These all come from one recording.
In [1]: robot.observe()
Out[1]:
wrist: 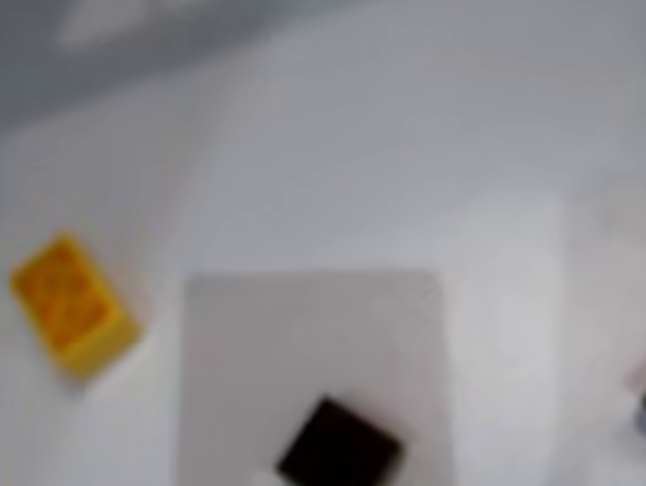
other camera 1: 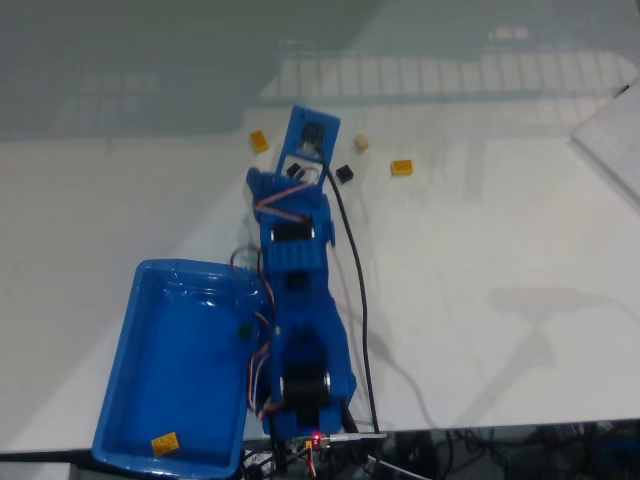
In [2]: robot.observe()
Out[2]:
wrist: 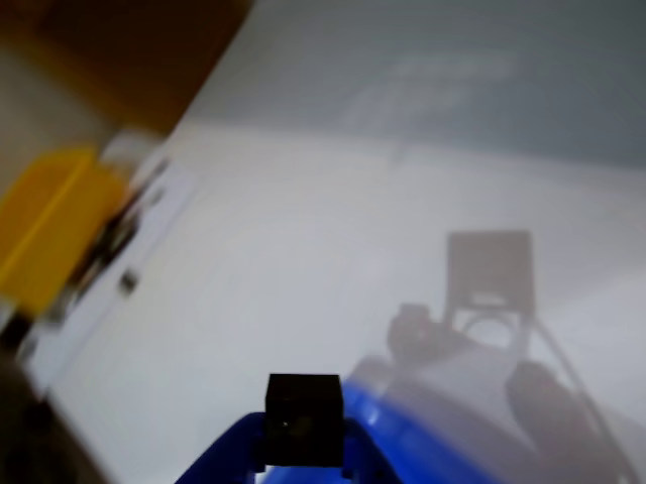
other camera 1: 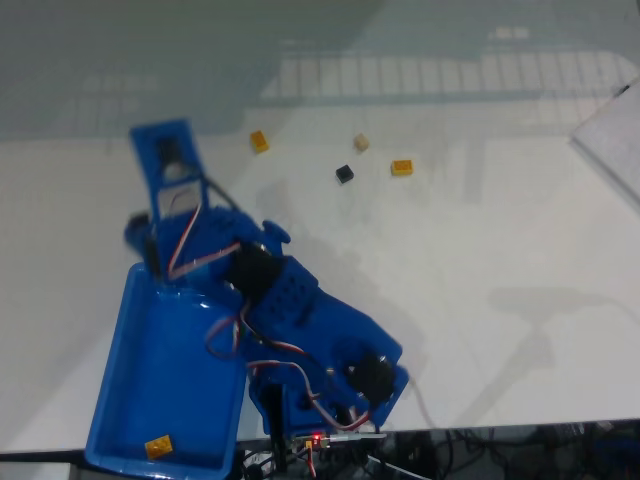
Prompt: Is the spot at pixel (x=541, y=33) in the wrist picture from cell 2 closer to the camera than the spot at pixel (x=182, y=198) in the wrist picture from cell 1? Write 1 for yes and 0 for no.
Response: 0

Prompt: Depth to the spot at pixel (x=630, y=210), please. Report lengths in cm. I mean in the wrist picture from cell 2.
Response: 19.8 cm

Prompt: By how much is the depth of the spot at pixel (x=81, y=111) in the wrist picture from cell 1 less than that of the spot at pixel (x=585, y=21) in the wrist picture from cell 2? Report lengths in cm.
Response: 3.7 cm

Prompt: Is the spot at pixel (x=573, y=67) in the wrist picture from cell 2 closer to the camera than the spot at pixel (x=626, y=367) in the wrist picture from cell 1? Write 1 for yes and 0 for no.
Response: 0

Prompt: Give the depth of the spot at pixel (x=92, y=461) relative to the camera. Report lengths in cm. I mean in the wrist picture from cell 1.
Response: 16.4 cm

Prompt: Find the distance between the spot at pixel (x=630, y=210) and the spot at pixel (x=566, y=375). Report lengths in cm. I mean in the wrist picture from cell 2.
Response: 10.1 cm

